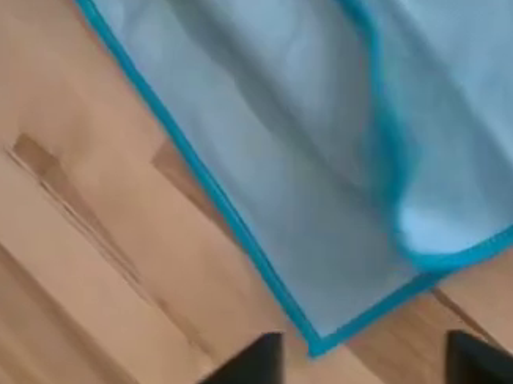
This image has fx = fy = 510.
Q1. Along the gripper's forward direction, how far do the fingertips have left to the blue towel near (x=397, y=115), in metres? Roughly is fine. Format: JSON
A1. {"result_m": 0.10}

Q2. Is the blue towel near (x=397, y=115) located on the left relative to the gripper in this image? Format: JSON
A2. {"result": false}

